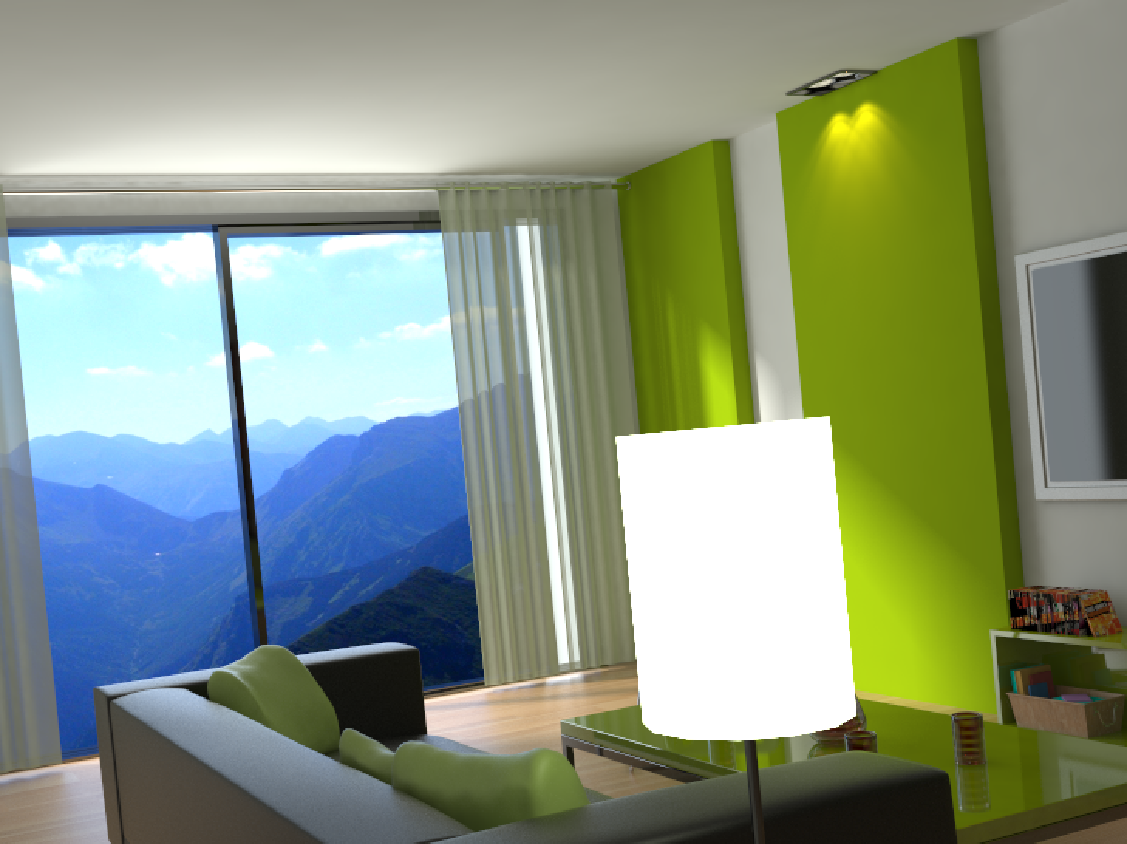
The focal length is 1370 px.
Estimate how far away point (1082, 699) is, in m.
4.928
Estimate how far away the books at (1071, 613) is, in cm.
497.5
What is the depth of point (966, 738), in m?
3.389
